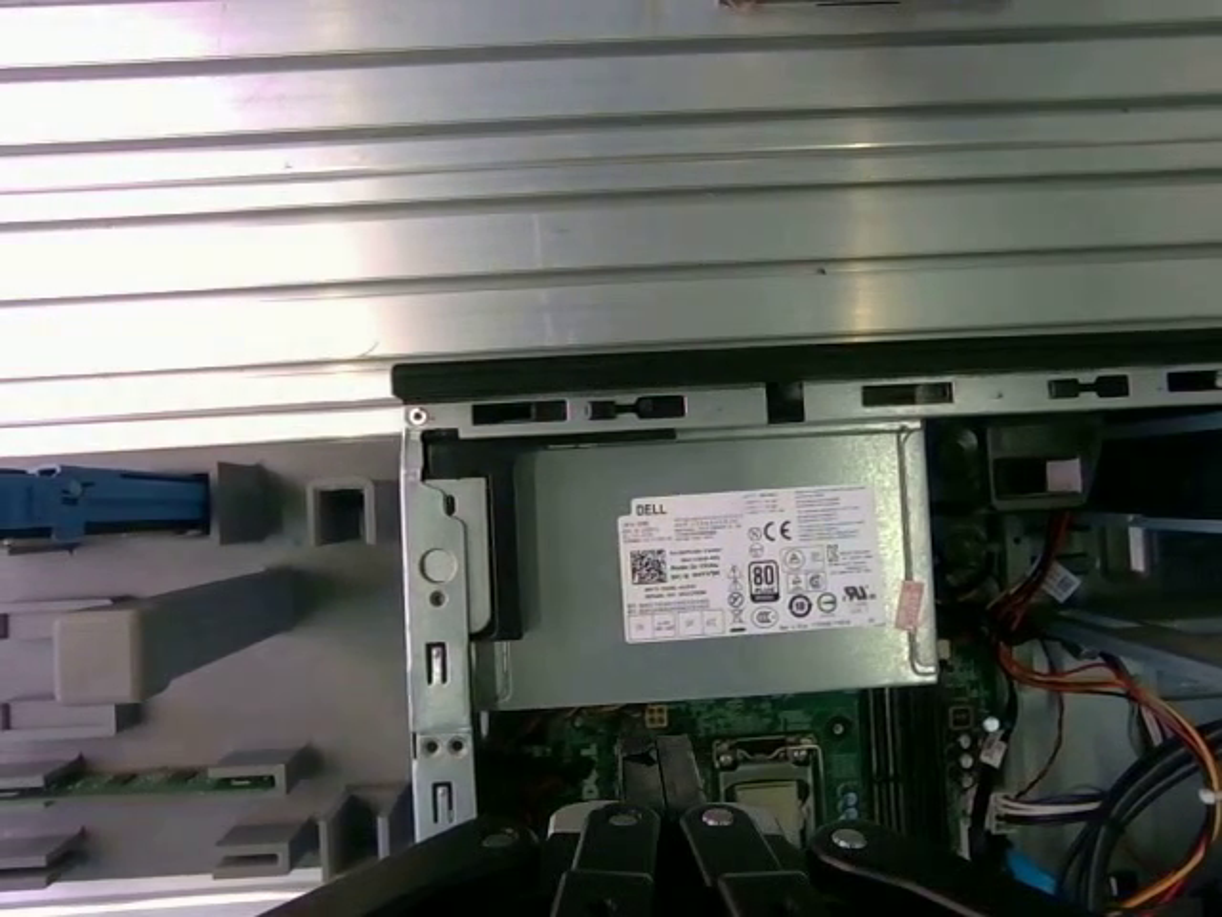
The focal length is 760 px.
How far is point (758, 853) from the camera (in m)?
0.099
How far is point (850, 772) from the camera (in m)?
0.360
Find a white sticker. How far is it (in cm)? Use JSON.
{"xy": [745, 562], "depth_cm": 22.4}
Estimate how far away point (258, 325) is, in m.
0.381
